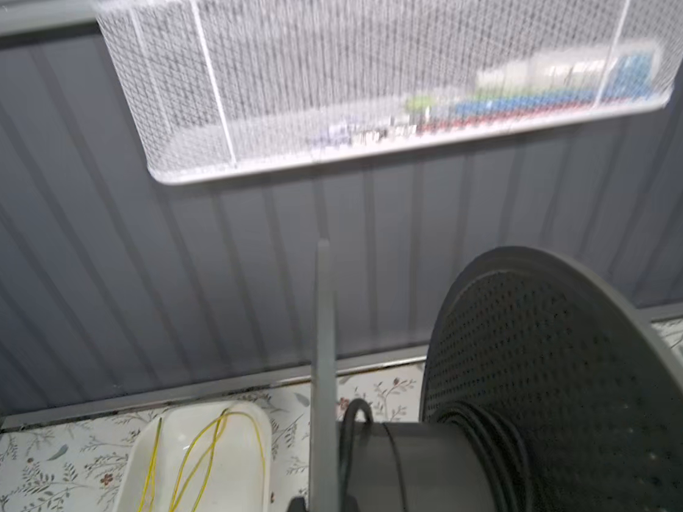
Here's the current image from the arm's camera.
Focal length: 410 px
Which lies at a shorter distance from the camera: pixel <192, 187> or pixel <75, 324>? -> pixel <192, 187>
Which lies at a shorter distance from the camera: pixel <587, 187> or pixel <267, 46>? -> pixel <267, 46>
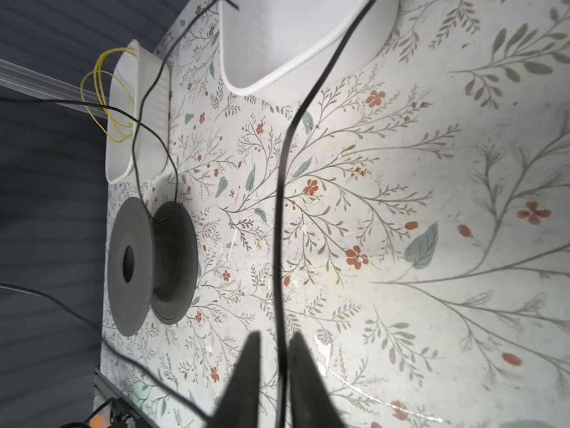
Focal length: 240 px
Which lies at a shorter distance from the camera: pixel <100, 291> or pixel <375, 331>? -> pixel <375, 331>
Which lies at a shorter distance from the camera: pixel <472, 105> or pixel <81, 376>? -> pixel <472, 105>
